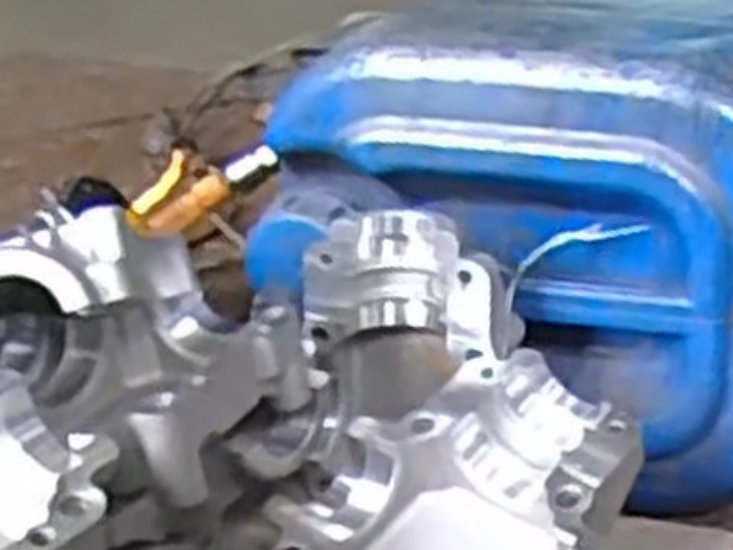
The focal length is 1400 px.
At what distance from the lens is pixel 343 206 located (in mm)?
719

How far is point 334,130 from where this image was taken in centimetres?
69.5

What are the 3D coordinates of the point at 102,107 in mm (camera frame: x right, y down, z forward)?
(-291, -189, 1613)

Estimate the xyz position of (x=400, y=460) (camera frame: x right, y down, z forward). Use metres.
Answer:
(0.015, 0.078, 0.595)

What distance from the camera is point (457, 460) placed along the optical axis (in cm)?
60.3

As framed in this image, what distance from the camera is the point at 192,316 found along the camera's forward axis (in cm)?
64.6

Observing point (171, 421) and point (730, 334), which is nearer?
point (171, 421)

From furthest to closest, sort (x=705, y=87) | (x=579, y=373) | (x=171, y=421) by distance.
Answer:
(x=579, y=373)
(x=705, y=87)
(x=171, y=421)

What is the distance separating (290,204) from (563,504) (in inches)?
9.70

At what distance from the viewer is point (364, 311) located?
67.4cm

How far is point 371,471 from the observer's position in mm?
597

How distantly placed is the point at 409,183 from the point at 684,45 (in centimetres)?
15.2

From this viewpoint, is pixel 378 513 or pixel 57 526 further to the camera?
pixel 378 513

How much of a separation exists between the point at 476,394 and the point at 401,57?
6.54 inches

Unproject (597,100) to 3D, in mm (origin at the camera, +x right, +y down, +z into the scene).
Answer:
(105, -80, 626)

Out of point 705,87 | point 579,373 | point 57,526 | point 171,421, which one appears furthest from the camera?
point 579,373

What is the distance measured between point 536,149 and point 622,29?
0.080 meters

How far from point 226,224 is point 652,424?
1.623ft

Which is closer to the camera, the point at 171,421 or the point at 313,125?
the point at 171,421

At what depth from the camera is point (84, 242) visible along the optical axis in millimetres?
596

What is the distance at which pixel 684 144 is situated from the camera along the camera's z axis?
2.012ft

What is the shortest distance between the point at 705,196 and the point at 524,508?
16.1 centimetres

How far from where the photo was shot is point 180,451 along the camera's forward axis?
21.57 inches
